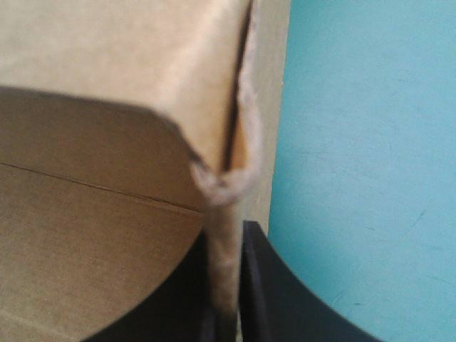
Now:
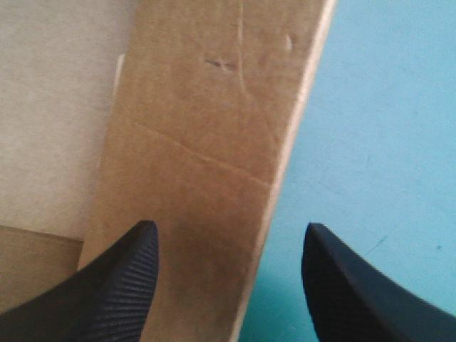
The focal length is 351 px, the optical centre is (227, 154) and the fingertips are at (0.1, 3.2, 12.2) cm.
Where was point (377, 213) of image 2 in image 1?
[411, 190]
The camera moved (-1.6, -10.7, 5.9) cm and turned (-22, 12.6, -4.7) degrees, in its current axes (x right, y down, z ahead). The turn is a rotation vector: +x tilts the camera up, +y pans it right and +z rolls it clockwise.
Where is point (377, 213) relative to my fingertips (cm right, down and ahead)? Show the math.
In image 1: (411, 190)
Lens distortion: small
Without the rotation = (411, 190) rotated by (22, -12.6, 4.7) degrees = (326, 66)
Parallax in y = 66 − 213 = -147 px
Pixels from centre = 66 − 154 = -88 px
Depth = (focal length × move down − pixels from centre × move ahead) / parallax = (351 × (-10.7) − (-88) × 5.9) / (-147) = (-3755.7 − (-519.2)) / (-147) = -3236.5 / (-147) = 22.0 cm
Right of the camera = (x − centre x) × depth / focal length = (377 − 227) × 22.0 / 351 = 9.4 cm
Down from the camera = (y − centre y) × depth / focal length = (213 − 154) × 22.0 / 351 = 3.7 cm
Offset = (right, down, depth) − fingertips = (9.4, 3.7, 22.0) − (0.1, 3.2, 12.2) = (9.3, 0.5, 9.8) cm
Between the fingers? no
